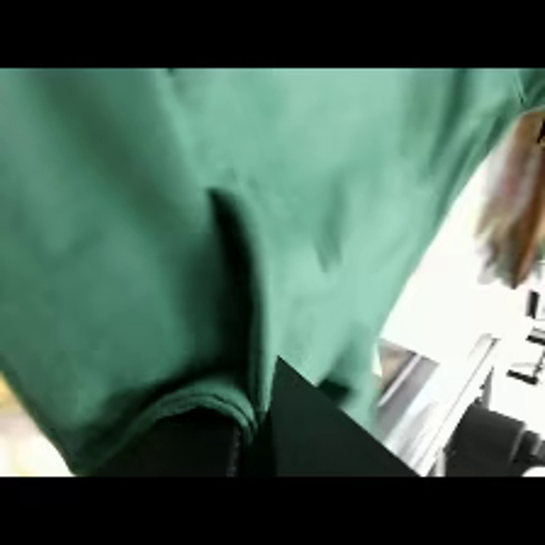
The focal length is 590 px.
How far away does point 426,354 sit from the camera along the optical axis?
0.618 meters

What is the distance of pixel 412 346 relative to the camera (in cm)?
57.2

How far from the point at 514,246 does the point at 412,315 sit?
13.20 inches

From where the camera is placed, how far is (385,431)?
1.901 feet

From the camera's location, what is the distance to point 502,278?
800 mm

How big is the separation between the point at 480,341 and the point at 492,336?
0.043 m

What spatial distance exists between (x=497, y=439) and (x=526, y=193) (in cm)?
31.2

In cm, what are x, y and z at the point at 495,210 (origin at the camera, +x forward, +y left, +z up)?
(66.9, -27.6, 8.2)

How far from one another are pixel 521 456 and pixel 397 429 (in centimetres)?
19.6

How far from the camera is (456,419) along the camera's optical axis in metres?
0.721

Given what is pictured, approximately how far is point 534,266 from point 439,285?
0.315 m

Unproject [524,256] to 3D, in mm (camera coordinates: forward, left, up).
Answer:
(811, -375, 36)

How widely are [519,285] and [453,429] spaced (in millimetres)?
248

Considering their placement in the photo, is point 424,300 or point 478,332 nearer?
point 424,300

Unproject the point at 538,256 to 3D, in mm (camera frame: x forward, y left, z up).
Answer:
(812, -396, 36)

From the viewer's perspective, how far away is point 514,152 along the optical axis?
654 mm

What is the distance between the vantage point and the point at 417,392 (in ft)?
2.036

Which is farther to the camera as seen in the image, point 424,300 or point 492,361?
point 492,361

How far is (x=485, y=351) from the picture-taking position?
822mm

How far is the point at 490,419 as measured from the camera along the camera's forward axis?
0.720 meters
